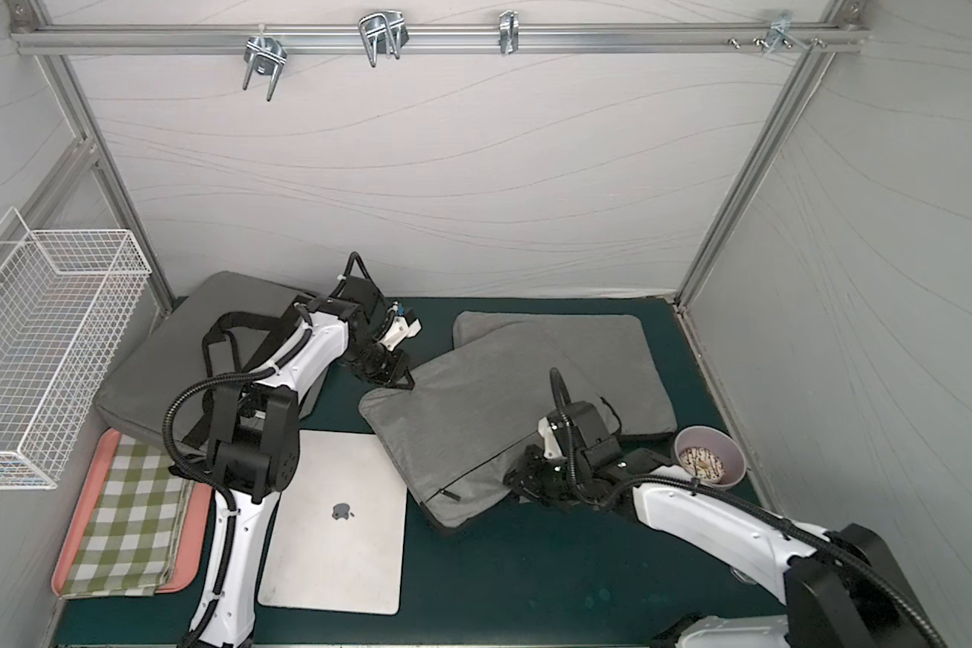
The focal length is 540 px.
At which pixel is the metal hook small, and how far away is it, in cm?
(508, 37), 79.8 cm
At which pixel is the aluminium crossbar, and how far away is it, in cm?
(27, 36), 77.9 cm
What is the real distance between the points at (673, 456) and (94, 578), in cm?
95.2
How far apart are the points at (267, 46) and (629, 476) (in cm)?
76.1
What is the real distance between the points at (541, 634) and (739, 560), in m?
0.39
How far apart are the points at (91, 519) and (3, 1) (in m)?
0.78
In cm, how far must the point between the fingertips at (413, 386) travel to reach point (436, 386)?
4.4
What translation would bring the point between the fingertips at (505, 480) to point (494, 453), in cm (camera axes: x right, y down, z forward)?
-1.5, -4.1, 1.1
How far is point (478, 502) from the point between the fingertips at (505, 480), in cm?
6.3
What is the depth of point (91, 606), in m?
0.83
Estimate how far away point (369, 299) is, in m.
0.89
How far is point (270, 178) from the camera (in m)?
1.03
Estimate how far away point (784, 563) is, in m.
0.46
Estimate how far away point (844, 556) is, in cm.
43.9
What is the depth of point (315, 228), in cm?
111.1
